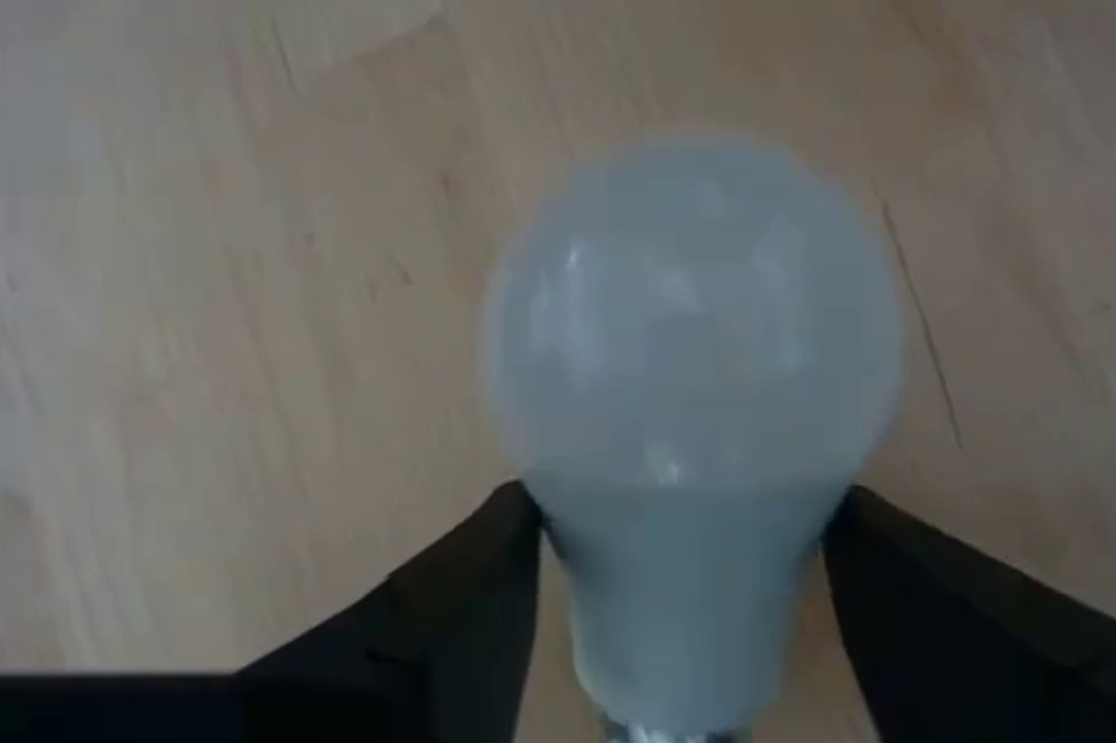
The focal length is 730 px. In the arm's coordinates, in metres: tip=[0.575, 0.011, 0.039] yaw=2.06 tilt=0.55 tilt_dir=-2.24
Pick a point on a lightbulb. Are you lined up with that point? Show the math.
Lightbulb: pixel (690, 321)
Where the gripper would land: (681, 519)
Error right in the picture ~ 0.003 m
Error up in the picture ~ 0.028 m
Picture right, in the arm's axes = (cos(yaw), sin(yaw)) = (cos(2.06), sin(2.06)) = (-0.470, 0.883)
Picture up, in the arm's axes = (-sin(yaw), cos(yaw)) = (-0.883, -0.470)
Move = error right * picture right + error up * picture up = 0.003 * (-0.470, 0.883) + 0.028 * (-0.883, -0.470) = (-0.026, -0.011) m
Goal = tip + move = (0.575, 0.011) + (-0.026, -0.011) = (0.549, 0.000) m
Distance to move = sqrt((-0.026)**2 + (-0.011)**2) = 0.028 m
Lined up (within 0.02 m)? 0.028 >= 0.02, so no
